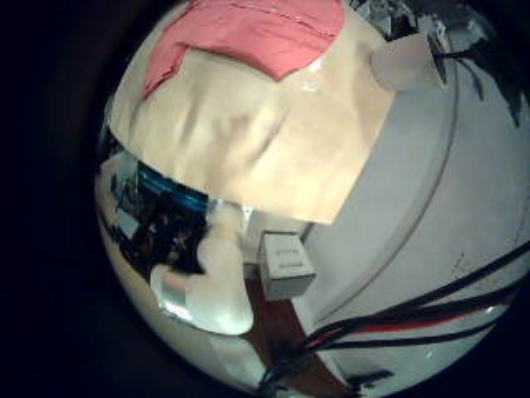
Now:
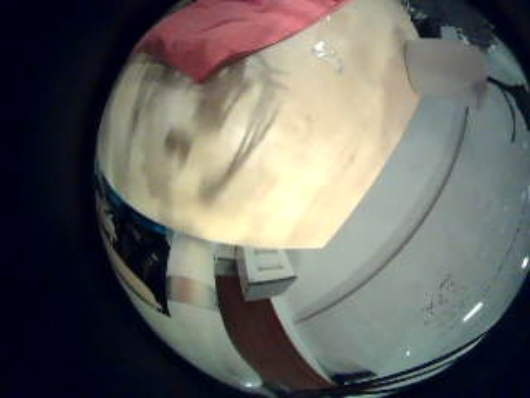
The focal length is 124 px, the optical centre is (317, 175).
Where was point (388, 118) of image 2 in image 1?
[365, 117]
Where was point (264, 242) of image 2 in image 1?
[283, 212]
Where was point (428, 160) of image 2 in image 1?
[426, 149]
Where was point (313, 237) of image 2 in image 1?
[324, 211]
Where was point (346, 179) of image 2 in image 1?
[339, 164]
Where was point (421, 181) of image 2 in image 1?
[422, 169]
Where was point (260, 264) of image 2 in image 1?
[281, 262]
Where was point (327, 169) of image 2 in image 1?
[322, 156]
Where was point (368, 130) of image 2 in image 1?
[348, 127]
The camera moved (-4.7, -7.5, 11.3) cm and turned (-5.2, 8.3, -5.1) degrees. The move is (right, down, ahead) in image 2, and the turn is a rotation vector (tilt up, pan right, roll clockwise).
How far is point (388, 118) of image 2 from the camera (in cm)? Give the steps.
Same point in image 1: (365, 117)
Lens distortion: too large to triangulate
Depth by eye ≈ 24.6 cm
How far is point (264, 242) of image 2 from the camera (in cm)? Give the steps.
Same point in image 1: (283, 212)
Lens distortion: too large to triangulate
Depth by eye ≈ 22.9 cm
